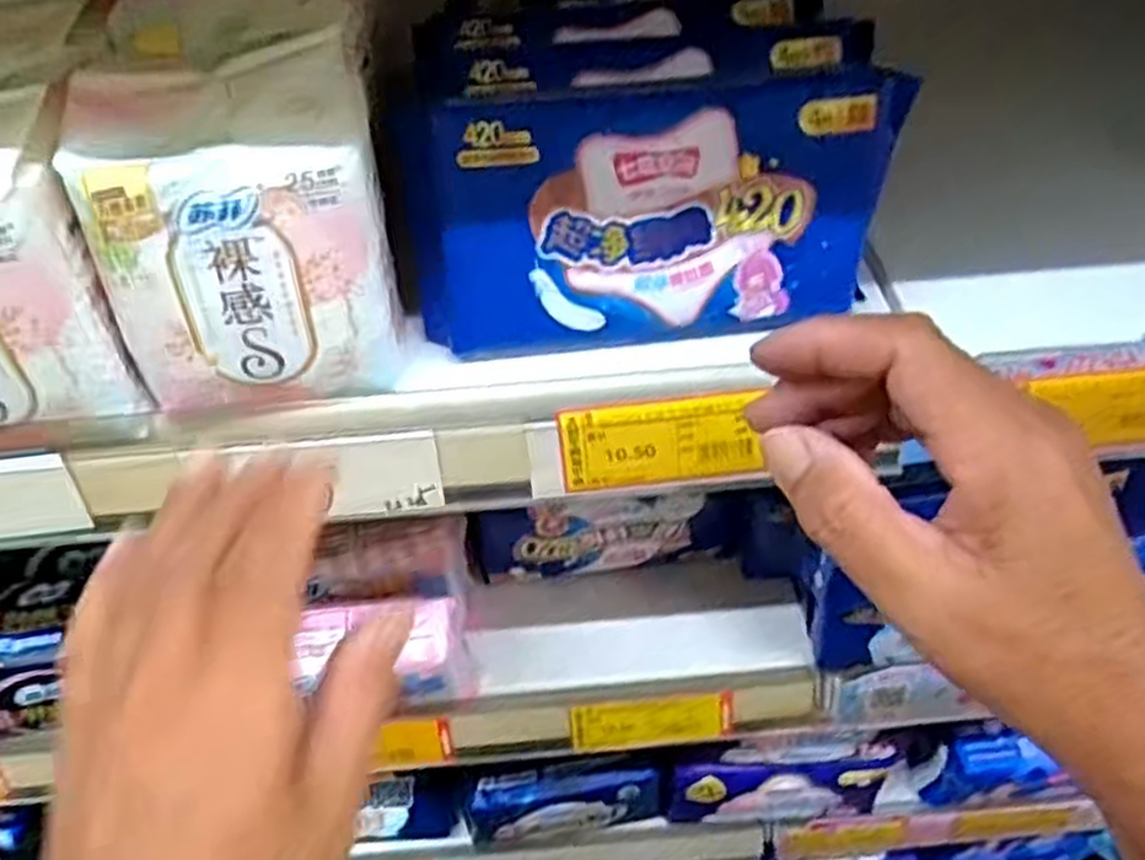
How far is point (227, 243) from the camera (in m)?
0.294
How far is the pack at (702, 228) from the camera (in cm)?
35.5
